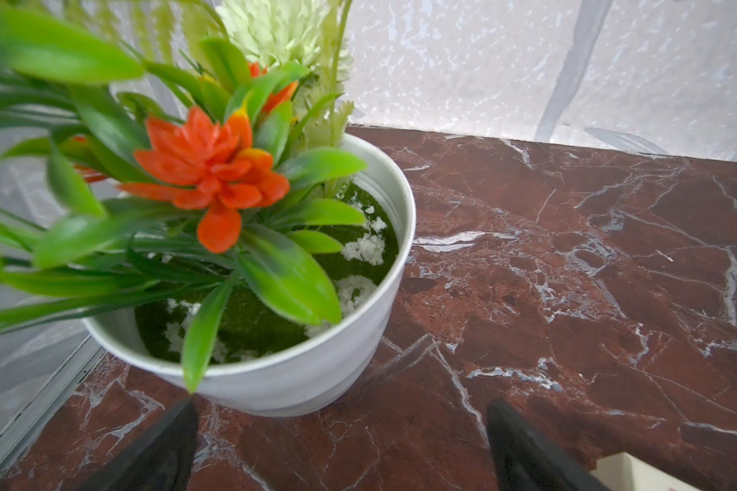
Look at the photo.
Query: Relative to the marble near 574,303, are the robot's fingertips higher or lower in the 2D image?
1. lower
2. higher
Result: 1. lower
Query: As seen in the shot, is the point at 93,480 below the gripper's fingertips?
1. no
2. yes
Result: 2. yes
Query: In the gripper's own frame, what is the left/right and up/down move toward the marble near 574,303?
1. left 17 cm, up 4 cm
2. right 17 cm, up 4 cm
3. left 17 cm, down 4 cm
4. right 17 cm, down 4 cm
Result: 4. right 17 cm, down 4 cm
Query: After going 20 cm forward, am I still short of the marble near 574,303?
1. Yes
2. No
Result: 2. No
